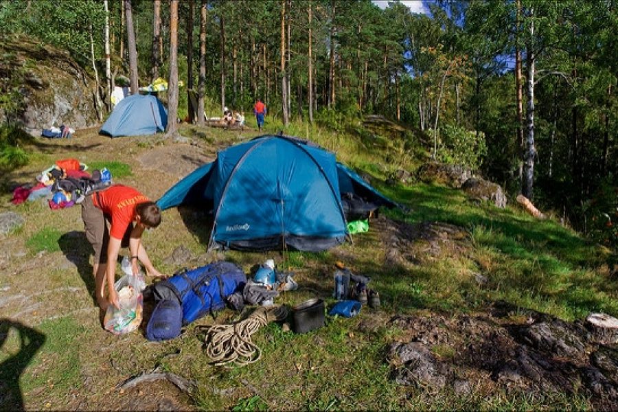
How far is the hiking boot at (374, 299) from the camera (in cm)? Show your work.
Edge pixels: (374, 290), (374, 308)
True size ≈ 21.6 cm
Size in pixels = 308 - 290 = 18 px
Focal length ≈ 400 px
Depth = focal length × true size / size in pixels = 400 × 21.6 / 18 = 480.0 cm
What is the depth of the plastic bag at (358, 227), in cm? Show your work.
Edge pixels: (347, 228), (369, 225)
True size ≈ 39.7 cm
Size in pixels = √((369 - 347)² + (228 - 225)²) = 22 px
Depth = focal length × true size / size in pixels = 400 × 39.7 / 22 = 721.8 cm
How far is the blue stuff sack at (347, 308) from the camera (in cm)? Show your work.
Edge pixels: (330, 309), (360, 309)
True size ≈ 34.0 cm
Size in pixels = 360 - 330 = 30 px
Depth = focal length × true size / size in pixels = 400 × 34.0 / 30 = 453.3 cm
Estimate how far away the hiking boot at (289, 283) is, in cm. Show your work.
Edge pixels: (292, 278), (280, 291)
True size ≈ 23.1 cm
Size in pixels = √((292 - 280)² + (291 - 278)²) = 18 px
Depth = focal length × true size / size in pixels = 400 × 23.1 / 18 = 513.3 cm
